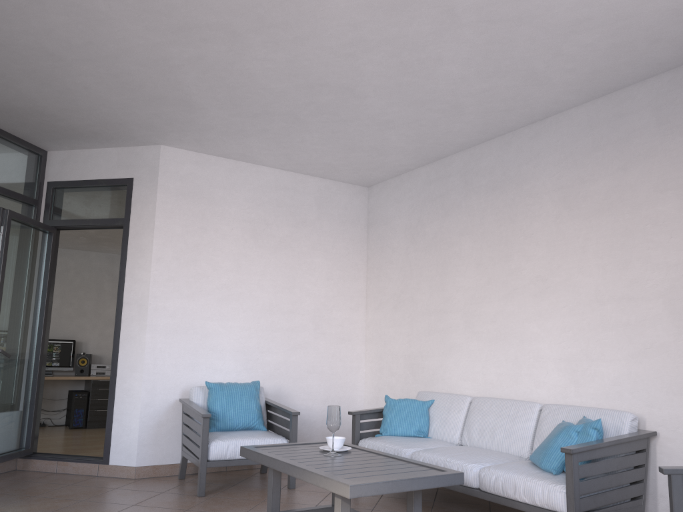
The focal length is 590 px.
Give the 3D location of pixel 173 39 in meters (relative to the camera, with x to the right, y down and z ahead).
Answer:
(-1.01, -1.30, 3.55)

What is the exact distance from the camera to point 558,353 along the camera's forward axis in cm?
424

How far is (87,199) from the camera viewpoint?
5.48 metres

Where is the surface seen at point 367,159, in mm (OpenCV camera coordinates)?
(251, -919, 5639)

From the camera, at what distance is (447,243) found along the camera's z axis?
17.6ft

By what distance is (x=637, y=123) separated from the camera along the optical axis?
3921 mm

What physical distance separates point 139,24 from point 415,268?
3317 mm

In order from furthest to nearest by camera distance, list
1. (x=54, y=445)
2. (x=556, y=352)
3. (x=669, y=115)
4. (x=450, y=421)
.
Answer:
(x=54, y=445), (x=450, y=421), (x=556, y=352), (x=669, y=115)

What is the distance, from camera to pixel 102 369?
29.7 ft

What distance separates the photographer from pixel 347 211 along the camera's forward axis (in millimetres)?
6387

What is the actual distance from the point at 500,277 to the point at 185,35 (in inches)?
116

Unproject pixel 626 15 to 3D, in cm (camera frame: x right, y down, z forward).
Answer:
(154, -130, 318)

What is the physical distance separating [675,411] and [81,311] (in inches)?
331

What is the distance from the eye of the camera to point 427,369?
541 centimetres

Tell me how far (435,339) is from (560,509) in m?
2.30

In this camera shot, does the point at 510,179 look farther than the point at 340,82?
Yes

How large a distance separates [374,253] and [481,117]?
2157 millimetres

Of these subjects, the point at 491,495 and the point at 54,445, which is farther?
the point at 54,445

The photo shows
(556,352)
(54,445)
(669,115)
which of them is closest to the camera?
(669,115)

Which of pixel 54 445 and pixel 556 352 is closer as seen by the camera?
pixel 556 352

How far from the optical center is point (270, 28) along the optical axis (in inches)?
134

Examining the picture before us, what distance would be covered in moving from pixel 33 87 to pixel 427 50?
2.82 meters

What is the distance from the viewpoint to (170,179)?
5.38 m
